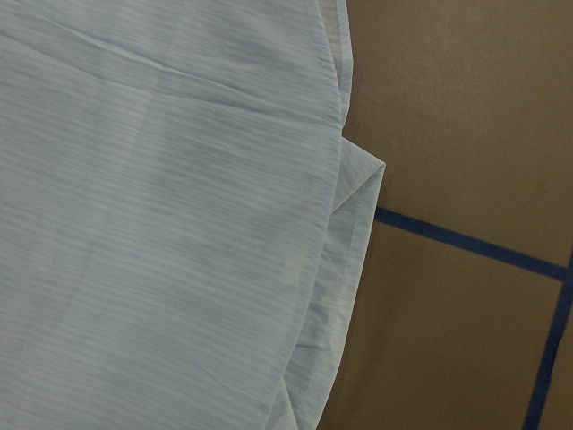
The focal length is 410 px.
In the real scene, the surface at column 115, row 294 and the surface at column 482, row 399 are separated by 257mm, point to point.
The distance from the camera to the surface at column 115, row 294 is 282mm.
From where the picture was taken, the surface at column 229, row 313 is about 279mm away.
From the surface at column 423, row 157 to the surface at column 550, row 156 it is 90mm.
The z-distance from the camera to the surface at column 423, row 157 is 292mm.
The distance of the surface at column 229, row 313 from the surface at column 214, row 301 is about 13mm.
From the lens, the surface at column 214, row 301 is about 280mm away.
